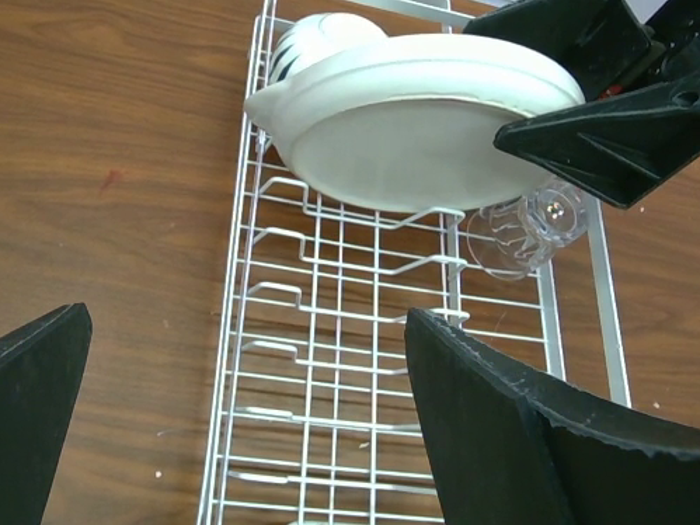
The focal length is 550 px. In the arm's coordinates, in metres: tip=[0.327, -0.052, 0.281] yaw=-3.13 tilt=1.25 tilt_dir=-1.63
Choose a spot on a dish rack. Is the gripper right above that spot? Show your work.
Dish rack: pixel (317, 473)
Spot straight below the gripper: (183, 406)
Error right in the image ~ 0.097 m
Error up in the image ~ -0.046 m
Image right, in the arm's axes = (cos(yaw), sin(yaw)) = (cos(-3.13), sin(-3.13)) = (-1.000, -0.012)
Image up, in the arm's axes = (-sin(yaw), cos(yaw)) = (0.012, -1.000)
Move = error right * image right + error up * image up = 0.097 * (-1.000, -0.012) + (-0.046) * (0.012, -1.000) = (-0.098, 0.045) m
New position = tip + move = (0.327, -0.052) + (-0.098, 0.045) = (0.229, -0.007) m
Distance to move = sqrt((-0.098)**2 + 0.045**2) = 0.108 m
Lined up (within 0.02 m)? 0.108 >= 0.02, so no
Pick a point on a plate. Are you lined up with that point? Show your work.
Plate: pixel (386, 125)
Spot straight below the gripper: (183, 406)
Error right in the image ~ 0.092 m
Error up in the image ~ 0.133 m
Image right, in the arm's axes = (cos(yaw), sin(yaw)) = (cos(-3.13), sin(-3.13)) = (-1.000, -0.012)
Image up, in the arm's axes = (-sin(yaw), cos(yaw)) = (0.012, -1.000)
Move = error right * image right + error up * image up = 0.092 * (-1.000, -0.012) + 0.133 * (0.012, -1.000) = (-0.090, -0.134) m
New position = tip + move = (0.327, -0.052) + (-0.090, -0.134) = (0.237, -0.186) m
Distance to move = sqrt((-0.090)**2 + (-0.134)**2) = 0.161 m
Lined up (within 0.02 m)? 0.161 >= 0.02, so no
